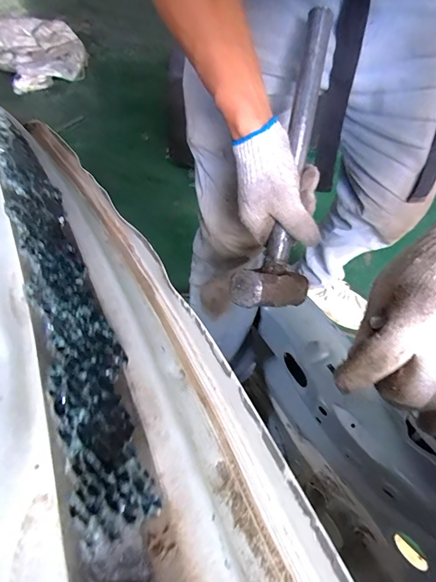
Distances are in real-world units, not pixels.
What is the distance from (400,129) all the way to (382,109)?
1.94 inches

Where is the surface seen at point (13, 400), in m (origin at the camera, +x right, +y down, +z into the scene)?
(-0.053, 0.029, 0.092)

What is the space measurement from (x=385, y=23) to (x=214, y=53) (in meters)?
0.24

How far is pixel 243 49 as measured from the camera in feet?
1.14

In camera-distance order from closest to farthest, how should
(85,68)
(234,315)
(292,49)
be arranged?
(292,49)
(234,315)
(85,68)

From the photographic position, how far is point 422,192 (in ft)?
1.83

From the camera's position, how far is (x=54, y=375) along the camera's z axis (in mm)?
79

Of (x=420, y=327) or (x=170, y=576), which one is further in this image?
(x=420, y=327)

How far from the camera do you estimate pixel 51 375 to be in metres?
0.08

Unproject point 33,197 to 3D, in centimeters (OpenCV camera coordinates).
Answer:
(-7.6, -3.8, 14.5)

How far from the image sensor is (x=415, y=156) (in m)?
0.53

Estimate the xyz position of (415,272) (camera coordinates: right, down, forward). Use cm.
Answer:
(13.7, -1.2, 24.3)

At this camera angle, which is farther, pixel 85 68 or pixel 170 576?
pixel 85 68

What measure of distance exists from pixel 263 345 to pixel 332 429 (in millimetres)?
242

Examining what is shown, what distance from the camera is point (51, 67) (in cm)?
200.9

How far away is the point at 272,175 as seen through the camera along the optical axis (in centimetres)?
35.4

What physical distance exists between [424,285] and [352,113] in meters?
0.36

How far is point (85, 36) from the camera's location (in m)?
2.17

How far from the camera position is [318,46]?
37.2 cm

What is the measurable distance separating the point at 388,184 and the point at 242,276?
13.89 inches

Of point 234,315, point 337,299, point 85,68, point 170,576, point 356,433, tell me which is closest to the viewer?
point 170,576

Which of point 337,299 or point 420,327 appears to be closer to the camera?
point 420,327

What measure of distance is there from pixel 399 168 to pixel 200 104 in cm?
32.8
